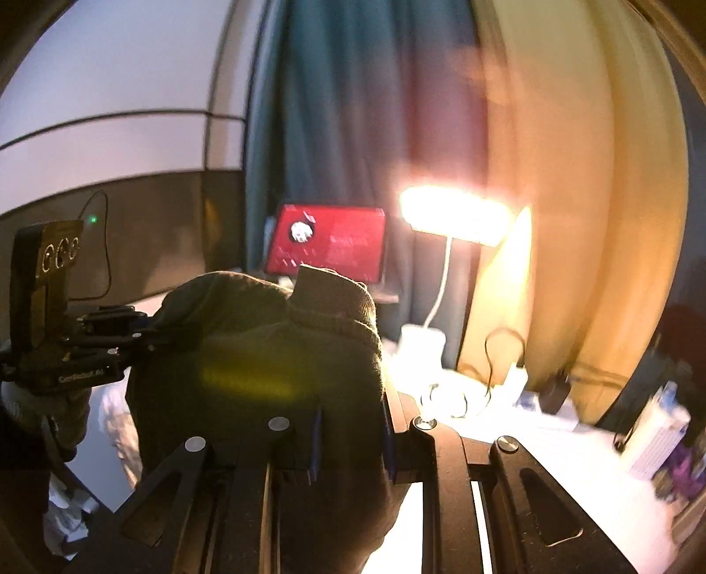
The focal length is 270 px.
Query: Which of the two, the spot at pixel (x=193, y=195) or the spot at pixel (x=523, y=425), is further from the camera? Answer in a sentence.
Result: When the spot at pixel (x=193, y=195) and the spot at pixel (x=523, y=425) are compared by camera distance, the farther is the spot at pixel (x=193, y=195).
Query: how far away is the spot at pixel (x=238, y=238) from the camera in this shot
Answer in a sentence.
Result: The photo places the spot at pixel (x=238, y=238) at a depth of 62.8 centimetres.
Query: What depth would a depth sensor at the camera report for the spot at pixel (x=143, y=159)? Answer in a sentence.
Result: Along the camera's viewing axis, the spot at pixel (x=143, y=159) is 34.6 centimetres out.
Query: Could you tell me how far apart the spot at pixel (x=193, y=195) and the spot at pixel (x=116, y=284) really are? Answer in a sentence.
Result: The estimated distance from the spot at pixel (x=116, y=284) to the spot at pixel (x=193, y=195) is 24.1 centimetres.
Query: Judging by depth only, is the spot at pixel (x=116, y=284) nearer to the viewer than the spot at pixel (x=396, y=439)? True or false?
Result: False
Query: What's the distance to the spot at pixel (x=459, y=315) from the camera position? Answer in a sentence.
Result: Measured from the camera, the spot at pixel (x=459, y=315) is 50.5 centimetres away.
